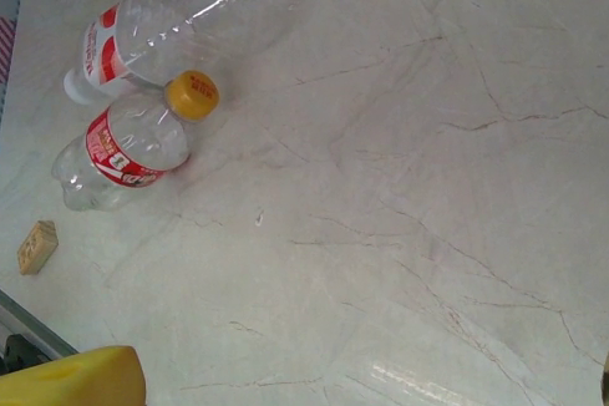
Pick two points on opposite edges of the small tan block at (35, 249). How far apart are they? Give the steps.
Actual size ≈ 6.5 cm
Opposite edges: (20, 273), (54, 222)
Size in pixels = √((54 − 20)² + (273 − 222)²) = 61 px
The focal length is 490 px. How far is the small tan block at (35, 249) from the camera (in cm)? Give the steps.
Depth = focal length × actual size ÷ size in pixels = 490 × 6.5 ÷ 61 = 52.2 cm
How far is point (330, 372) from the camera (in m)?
0.272
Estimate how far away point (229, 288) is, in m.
0.330
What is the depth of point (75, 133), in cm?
49.0
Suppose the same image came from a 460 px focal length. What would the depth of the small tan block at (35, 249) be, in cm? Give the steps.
Depth = focal length × actual size ÷ size in pixels = 460 × 6.5 ÷ 61 = 49.0 cm
